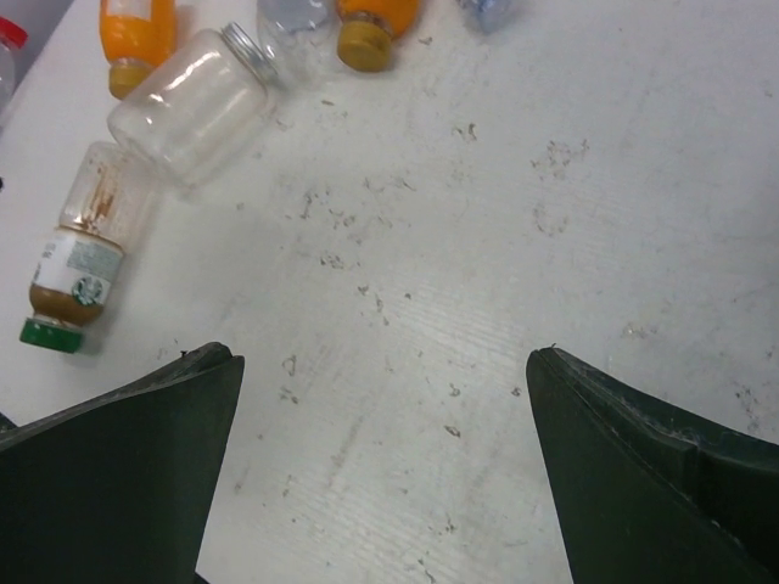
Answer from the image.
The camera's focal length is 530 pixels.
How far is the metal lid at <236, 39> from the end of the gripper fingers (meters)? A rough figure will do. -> 0.35
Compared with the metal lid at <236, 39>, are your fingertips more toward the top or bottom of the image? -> bottom
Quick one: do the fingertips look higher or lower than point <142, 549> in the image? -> higher
